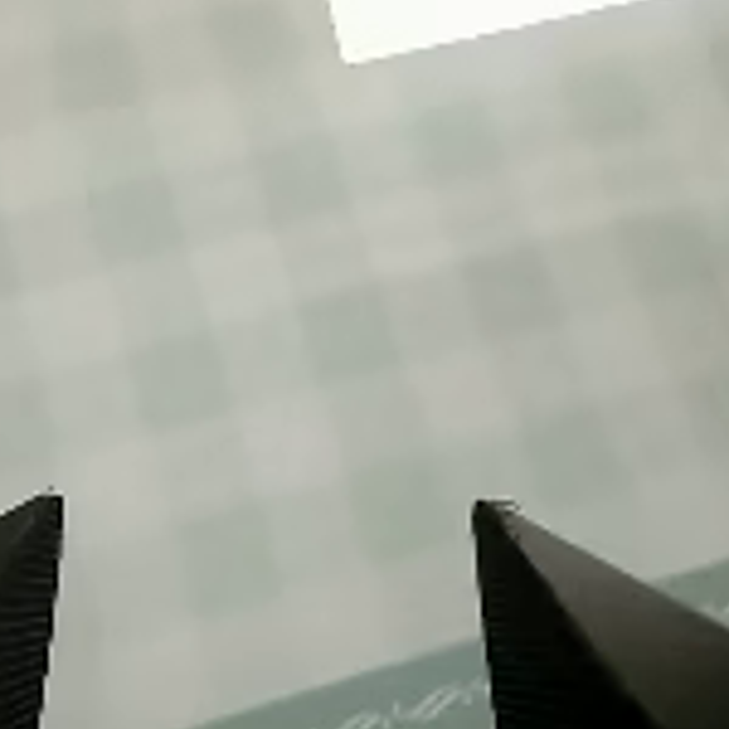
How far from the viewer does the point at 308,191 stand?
553 mm

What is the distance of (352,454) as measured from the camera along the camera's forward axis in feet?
1.69

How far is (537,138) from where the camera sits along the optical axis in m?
0.58

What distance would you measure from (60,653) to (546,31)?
38.0 centimetres

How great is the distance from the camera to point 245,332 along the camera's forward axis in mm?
527

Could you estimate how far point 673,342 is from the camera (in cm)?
55.1

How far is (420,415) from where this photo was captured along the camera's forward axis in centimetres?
52.5

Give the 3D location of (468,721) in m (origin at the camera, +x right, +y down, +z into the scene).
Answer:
(0.043, 0.147, 0.485)

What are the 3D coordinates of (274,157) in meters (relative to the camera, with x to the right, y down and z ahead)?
(-0.043, -0.099, 0.557)

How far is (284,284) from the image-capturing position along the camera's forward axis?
537 mm

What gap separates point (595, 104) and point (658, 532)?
21.3 centimetres

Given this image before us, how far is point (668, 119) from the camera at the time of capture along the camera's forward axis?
589 mm

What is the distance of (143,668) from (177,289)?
0.553ft

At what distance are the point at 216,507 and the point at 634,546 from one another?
0.598 feet

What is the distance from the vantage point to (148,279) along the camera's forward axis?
0.53 m

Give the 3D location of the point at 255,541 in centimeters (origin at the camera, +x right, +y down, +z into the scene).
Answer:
(-4.7, 7.6, 49.8)

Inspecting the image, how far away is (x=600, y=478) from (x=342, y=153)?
19.4 cm

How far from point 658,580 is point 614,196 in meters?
0.18
